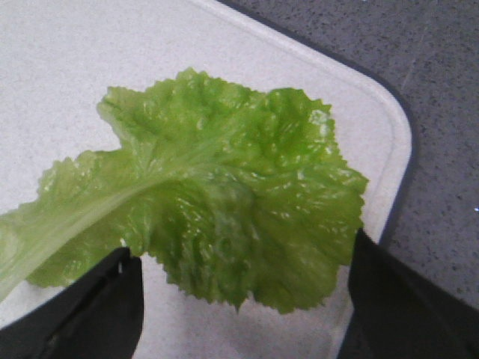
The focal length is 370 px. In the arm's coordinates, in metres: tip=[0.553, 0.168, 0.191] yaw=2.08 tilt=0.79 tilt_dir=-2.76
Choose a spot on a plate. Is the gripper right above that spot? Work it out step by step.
Plate: at (67, 50)
Spot straight below the gripper: (235, 287)
Offset right in the image ≈ -0.087 m
Offset up in the image ≈ 0.123 m
Image right, in the arm's axes = (cos(yaw), sin(yaw)) = (cos(2.08), sin(2.08)) = (-0.487, 0.873)
Image up, in the arm's axes = (-sin(yaw), cos(yaw)) = (-0.873, -0.487)
Move = offset right · image right + offset up · image up = -0.087 · (-0.487, 0.873) + 0.123 · (-0.873, -0.487) = (-0.065, -0.136) m
New position = tip + move = (0.553, 0.168) + (-0.065, -0.136) = (0.488, 0.032) m
Distance to move = √((-0.065)² + (-0.136)²) = 0.151 m
Lined up (within 0.02 m)? 0.151 ≥ 0.02, so no
